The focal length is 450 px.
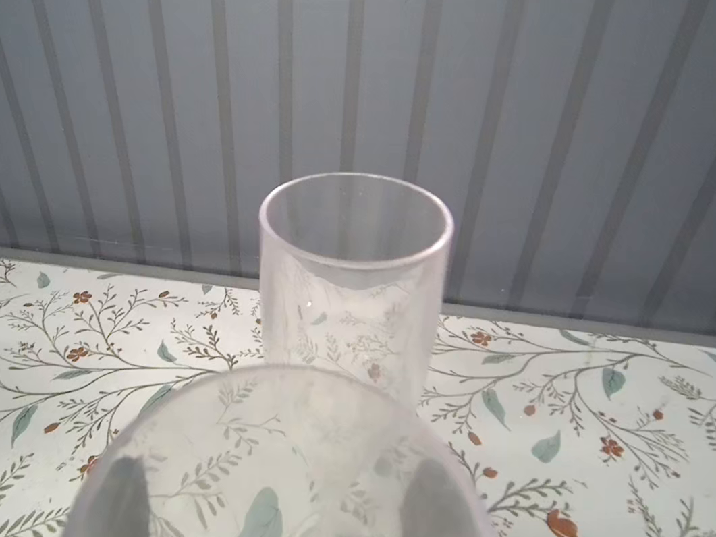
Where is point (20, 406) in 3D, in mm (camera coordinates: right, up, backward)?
(-251, -97, -306)

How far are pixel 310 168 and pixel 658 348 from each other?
1.061 ft

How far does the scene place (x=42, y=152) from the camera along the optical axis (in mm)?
423

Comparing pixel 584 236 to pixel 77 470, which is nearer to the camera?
pixel 77 470

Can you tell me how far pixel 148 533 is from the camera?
77 millimetres

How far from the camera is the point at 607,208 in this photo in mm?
422

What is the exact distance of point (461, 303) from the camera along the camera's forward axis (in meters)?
0.485

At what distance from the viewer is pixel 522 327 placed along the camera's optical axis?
0.433 meters

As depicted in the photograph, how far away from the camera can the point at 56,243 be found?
0.486 m

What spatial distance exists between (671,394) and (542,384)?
3.53 inches

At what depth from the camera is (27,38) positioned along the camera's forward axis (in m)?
0.362

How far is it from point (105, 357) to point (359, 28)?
1.064ft

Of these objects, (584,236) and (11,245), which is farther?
(11,245)

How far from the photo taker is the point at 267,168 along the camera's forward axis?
1.375 feet

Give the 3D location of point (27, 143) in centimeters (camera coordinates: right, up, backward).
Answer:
(-34.9, 12.3, -41.9)

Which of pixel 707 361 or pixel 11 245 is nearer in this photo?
pixel 707 361

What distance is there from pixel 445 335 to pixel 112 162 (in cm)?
35.9

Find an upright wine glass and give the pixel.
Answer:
(286,415)
